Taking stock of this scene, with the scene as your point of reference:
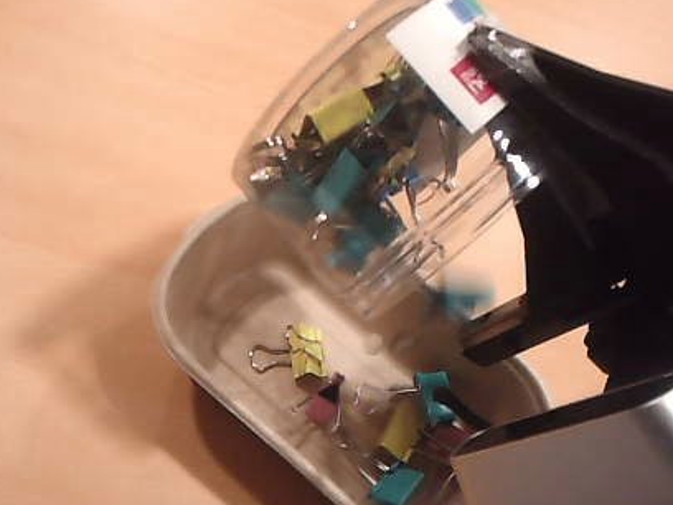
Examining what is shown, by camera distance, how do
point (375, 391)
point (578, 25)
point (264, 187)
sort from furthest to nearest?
1. point (578, 25)
2. point (375, 391)
3. point (264, 187)

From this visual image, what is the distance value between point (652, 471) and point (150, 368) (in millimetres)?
252

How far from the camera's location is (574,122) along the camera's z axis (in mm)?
202

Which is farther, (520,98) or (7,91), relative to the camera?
(7,91)

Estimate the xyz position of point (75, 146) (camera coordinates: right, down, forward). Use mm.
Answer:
(-137, -56, 394)

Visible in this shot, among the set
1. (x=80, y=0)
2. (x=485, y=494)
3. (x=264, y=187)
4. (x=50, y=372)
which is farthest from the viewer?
(x=80, y=0)

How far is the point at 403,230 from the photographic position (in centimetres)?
22.0

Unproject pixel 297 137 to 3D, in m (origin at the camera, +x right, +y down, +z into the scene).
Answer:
(-0.012, -0.034, 0.225)

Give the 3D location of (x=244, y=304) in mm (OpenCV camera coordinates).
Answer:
(-46, 26, 374)

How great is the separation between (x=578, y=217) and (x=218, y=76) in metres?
0.29

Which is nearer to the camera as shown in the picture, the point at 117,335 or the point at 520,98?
the point at 520,98

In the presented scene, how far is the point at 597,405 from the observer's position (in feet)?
0.53

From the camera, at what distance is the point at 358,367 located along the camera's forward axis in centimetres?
37.3

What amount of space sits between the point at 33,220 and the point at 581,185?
10.54 inches

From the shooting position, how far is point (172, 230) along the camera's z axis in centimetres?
38.7

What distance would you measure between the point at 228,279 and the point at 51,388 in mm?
96

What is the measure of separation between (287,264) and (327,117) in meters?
0.17

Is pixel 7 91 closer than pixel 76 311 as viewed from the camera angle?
No

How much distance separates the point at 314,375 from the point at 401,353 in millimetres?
49

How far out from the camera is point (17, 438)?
12.40 inches

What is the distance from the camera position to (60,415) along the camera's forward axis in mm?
325

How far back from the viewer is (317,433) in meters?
0.35

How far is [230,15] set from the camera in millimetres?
473
